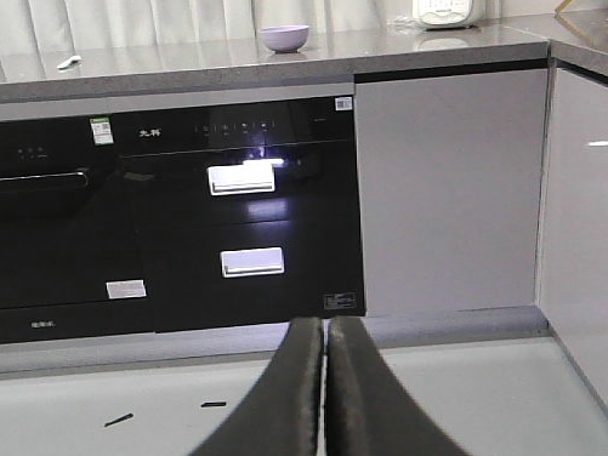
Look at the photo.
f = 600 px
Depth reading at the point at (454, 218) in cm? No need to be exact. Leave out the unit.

153

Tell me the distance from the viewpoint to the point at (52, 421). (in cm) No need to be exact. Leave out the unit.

156

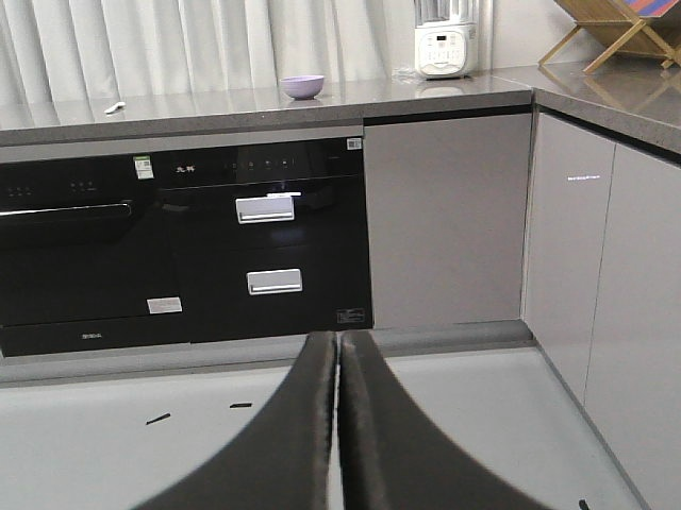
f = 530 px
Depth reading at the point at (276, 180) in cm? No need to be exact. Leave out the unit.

148

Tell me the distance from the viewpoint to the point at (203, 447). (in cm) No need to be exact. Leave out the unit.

140

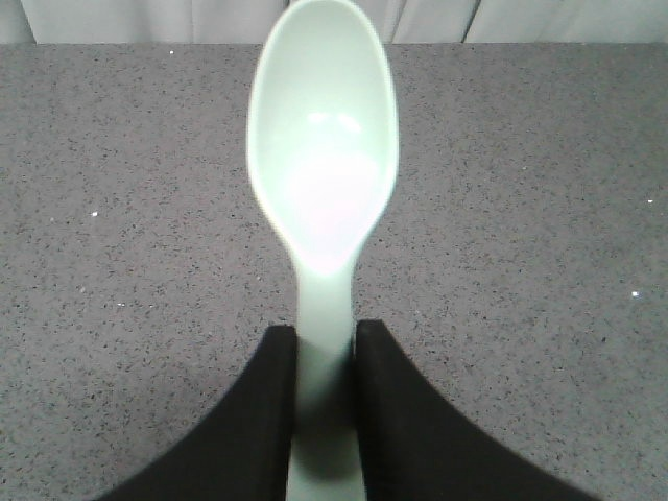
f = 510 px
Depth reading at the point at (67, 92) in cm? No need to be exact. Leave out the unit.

55

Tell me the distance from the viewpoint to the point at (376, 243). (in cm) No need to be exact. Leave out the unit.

49

